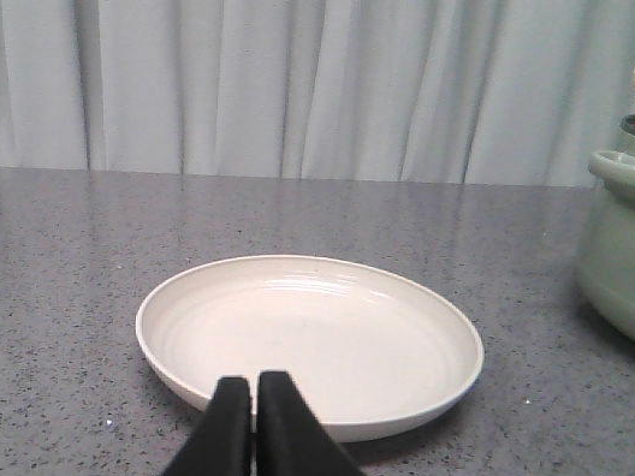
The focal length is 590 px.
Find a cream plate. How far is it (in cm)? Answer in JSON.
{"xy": [377, 351], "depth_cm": 36.7}
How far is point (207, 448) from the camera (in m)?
0.087
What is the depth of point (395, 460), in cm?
28.6
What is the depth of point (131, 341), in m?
0.380
